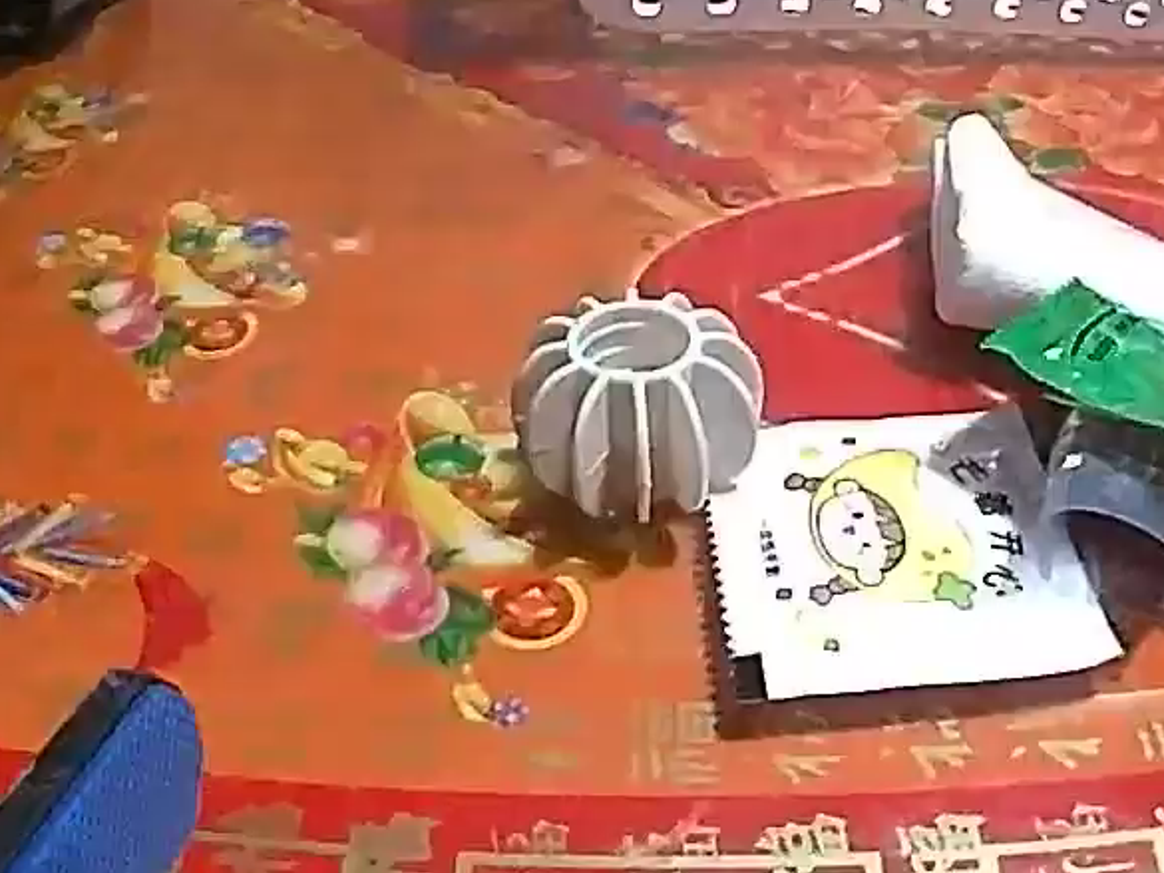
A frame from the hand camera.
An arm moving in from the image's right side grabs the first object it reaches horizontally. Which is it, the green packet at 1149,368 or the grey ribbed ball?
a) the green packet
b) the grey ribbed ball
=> a
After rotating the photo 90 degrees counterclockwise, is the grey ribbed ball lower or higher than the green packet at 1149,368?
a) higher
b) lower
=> b
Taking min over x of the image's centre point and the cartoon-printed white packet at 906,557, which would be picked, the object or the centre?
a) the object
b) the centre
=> b
